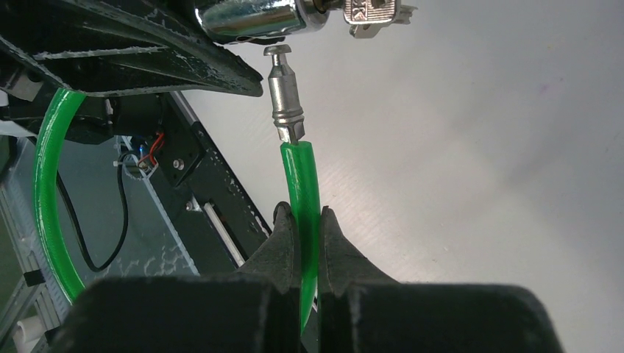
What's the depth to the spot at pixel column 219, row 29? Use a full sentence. The spot at pixel column 219, row 29 lies at roughly 10.2cm from the camera.
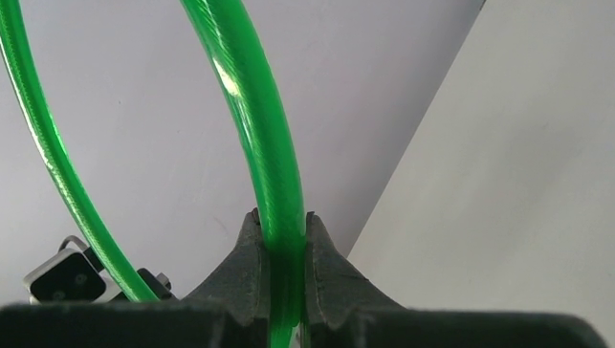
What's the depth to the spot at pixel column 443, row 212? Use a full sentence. The spot at pixel column 443, row 212 lies at roughly 58.7cm from the camera.
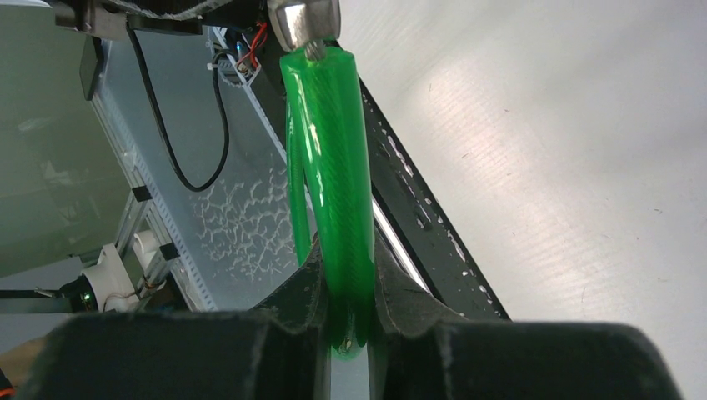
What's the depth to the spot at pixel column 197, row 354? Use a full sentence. The spot at pixel column 197, row 354 lies at roughly 3.2cm from the camera.
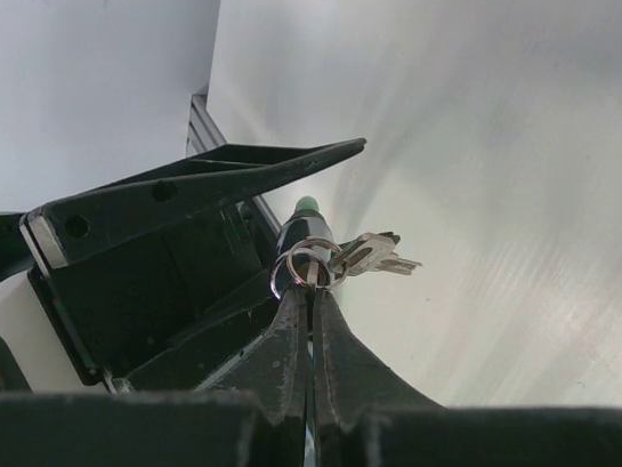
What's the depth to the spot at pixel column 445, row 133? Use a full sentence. The spot at pixel column 445, row 133 lies at roughly 28.1cm from the camera.
